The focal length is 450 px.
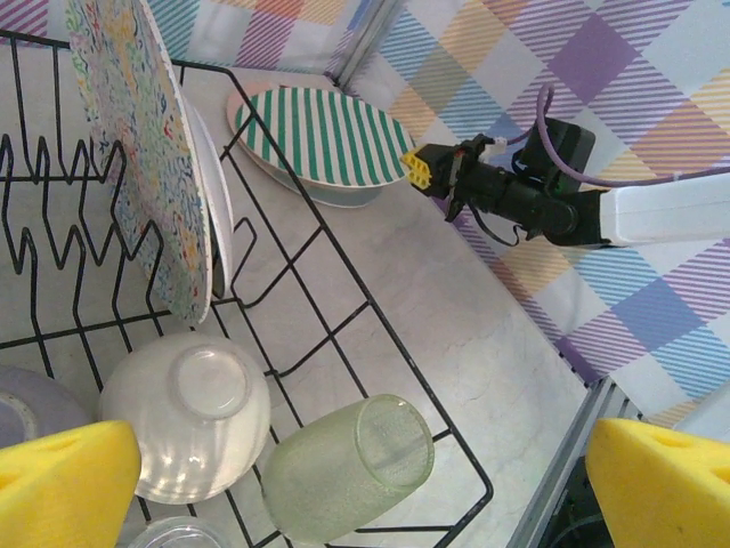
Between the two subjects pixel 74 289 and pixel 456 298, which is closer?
pixel 74 289

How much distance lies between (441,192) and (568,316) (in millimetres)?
348

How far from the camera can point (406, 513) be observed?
39.5 cm

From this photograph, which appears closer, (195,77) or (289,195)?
(289,195)

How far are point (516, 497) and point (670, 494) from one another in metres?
0.465

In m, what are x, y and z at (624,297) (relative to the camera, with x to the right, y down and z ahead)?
(0.414, 0.034, 0.692)

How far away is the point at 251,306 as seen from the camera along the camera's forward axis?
43.6 cm

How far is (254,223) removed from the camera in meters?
0.504

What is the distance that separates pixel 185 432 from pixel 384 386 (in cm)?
24.7

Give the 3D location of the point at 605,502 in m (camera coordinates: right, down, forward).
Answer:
(0.049, 0.045, 0.088)

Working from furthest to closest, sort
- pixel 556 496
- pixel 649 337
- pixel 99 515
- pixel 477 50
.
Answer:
pixel 477 50, pixel 649 337, pixel 556 496, pixel 99 515

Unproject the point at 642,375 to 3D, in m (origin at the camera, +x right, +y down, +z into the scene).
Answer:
(0.451, 0.158, 0.704)

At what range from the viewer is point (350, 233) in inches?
23.21

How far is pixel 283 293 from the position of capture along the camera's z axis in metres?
0.468

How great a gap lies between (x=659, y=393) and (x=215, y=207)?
73.7cm

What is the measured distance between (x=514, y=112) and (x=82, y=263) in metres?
0.664

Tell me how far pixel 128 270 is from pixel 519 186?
1.402ft

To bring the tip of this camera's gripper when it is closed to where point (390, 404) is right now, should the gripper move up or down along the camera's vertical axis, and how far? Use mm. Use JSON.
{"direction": "down", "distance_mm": 43}

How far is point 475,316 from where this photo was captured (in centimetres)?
62.9

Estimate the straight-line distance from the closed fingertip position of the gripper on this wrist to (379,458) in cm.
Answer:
17.5

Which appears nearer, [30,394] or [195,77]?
[30,394]

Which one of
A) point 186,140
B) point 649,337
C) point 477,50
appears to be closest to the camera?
point 186,140

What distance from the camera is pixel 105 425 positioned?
0.281 feet

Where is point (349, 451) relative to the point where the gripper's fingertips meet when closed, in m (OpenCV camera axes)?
(-0.006, 0.064, 0.159)

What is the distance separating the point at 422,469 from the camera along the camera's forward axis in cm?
26.0

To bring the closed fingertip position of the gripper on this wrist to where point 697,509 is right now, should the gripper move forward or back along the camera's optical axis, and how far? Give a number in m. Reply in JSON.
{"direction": "back", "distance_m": 0.028}

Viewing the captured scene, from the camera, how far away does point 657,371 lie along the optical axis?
2.264ft
